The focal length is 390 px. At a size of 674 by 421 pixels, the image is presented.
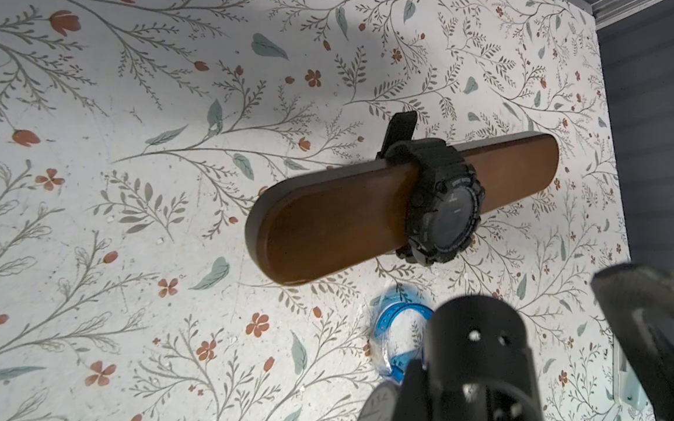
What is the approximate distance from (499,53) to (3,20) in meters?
0.488

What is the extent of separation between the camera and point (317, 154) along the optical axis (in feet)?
1.184

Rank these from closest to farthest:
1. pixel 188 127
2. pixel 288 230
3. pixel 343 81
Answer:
1. pixel 288 230
2. pixel 188 127
3. pixel 343 81

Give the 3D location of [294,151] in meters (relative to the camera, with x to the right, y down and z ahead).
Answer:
(-0.034, -0.049, 0.351)

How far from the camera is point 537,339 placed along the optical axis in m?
0.485

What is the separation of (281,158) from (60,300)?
0.518ft

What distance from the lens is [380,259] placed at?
1.260 feet

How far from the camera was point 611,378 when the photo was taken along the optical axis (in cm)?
55.8

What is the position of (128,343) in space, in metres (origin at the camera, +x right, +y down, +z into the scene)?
(-0.126, 0.075, 0.294)

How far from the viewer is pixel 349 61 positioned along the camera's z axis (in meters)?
0.382

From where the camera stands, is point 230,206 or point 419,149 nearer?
point 419,149

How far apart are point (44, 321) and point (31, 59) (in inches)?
5.82

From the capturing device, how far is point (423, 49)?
0.430m

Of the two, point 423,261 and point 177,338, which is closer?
point 423,261

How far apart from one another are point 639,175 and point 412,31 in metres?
0.559

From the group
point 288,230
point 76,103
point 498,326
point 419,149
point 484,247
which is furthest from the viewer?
point 484,247

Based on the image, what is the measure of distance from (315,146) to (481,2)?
0.329 m

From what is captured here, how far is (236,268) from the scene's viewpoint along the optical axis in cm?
32.5

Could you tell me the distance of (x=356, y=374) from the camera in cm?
36.5

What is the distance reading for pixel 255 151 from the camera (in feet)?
1.104

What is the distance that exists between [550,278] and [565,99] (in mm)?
277

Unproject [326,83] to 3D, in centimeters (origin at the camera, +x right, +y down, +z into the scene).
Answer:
(-0.9, -11.2, 36.9)

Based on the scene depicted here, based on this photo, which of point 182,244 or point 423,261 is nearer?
point 423,261
